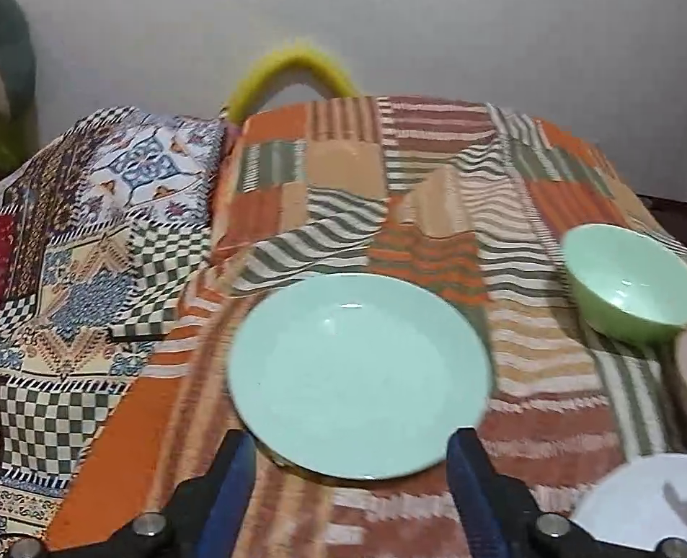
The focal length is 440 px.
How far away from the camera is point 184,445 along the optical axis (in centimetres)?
26.6

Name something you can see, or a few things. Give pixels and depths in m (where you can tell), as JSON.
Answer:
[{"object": "round table", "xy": [424, 163]}, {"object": "green plate", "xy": [359, 375], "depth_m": 0.311}, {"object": "green bowl", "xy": [633, 282], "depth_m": 0.364}]

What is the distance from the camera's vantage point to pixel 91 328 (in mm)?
424

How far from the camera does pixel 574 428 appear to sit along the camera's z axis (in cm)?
26.0

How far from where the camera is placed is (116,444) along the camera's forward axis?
277 millimetres

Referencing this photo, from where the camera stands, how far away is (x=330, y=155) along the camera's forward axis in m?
0.65

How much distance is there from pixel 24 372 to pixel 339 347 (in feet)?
1.19

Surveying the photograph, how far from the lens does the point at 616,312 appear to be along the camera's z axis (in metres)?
0.29

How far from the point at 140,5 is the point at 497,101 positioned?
1268mm

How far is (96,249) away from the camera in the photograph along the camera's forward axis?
52.9cm

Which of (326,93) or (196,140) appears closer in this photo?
(196,140)

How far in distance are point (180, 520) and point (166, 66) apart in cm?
148.6

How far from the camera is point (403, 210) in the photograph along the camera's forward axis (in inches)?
19.36

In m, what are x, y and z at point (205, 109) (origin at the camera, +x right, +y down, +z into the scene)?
(-0.458, -0.574, 1.364)

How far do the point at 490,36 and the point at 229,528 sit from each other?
1614 mm

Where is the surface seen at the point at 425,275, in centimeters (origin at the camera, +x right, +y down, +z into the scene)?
(7.4, -0.4, 39.8)

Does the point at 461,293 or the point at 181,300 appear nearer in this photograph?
the point at 461,293

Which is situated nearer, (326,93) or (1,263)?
(1,263)
